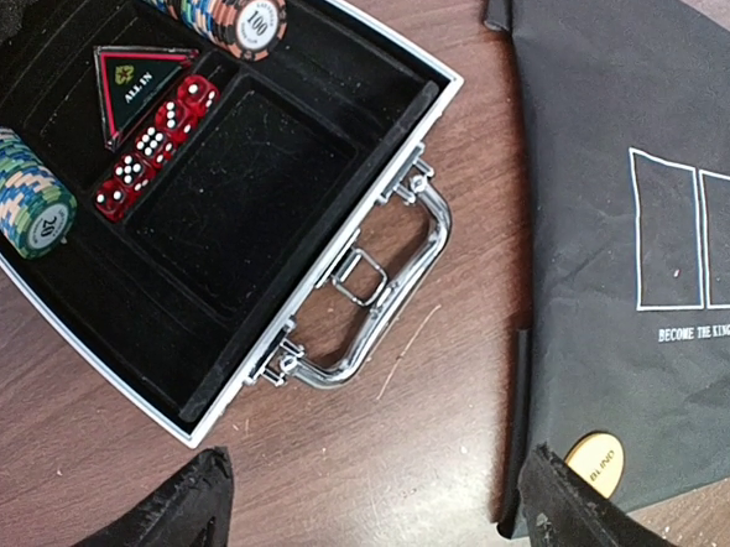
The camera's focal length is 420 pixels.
[INFO] range to the triangular marker seen at (134, 76) from gripper tips (m): 0.216
[INFO] approach-axis distance from the jaw tips to the case seen at (178, 298) (m): 0.091
[INFO] lateral move to align with the case seen at (178, 298) (m; count right as positive): -0.093
